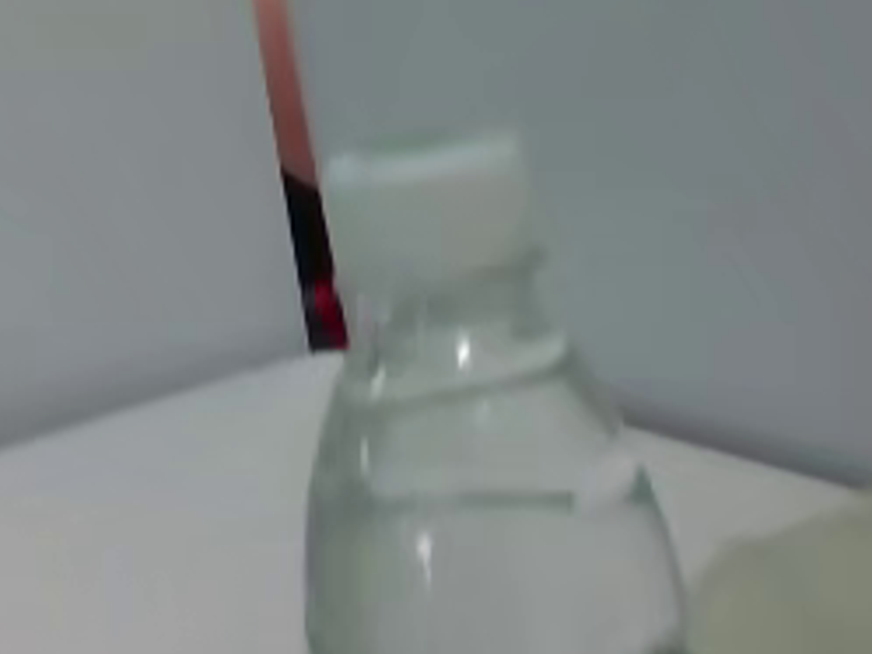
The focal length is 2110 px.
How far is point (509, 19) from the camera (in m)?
0.772
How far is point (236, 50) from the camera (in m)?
0.914
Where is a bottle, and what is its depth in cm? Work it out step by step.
Location: (495, 610)
Edge pixels: (308, 548), (652, 500)
Span in the image = sqrt((652 - 308)**2 + (548 - 500)**2) = 347 px
Physical span ~ 5.3 cm
Distance = focal length * physical span / span in the image = 2110 * 5.3 / 347 = 32.2 cm
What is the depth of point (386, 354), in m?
0.321
